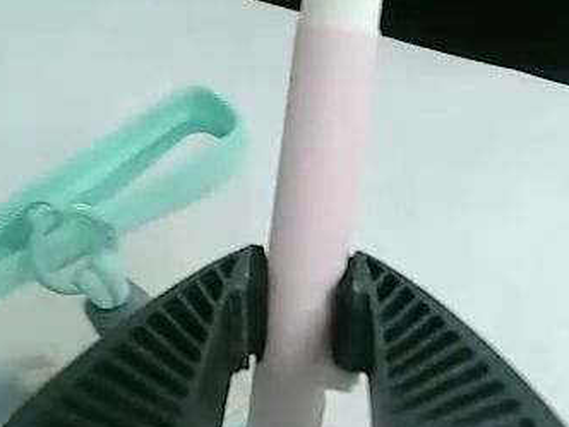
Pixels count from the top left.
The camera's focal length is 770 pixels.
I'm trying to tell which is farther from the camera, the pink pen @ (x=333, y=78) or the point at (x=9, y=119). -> The point at (x=9, y=119)
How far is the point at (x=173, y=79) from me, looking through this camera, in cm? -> Approximately 51.1 cm
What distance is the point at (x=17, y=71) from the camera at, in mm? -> Approximately 522 mm
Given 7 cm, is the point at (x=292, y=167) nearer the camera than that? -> No
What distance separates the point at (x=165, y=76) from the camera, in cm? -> Approximately 51.3 cm
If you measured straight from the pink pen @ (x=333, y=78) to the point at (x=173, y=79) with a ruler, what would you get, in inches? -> Approximately 15.5 in
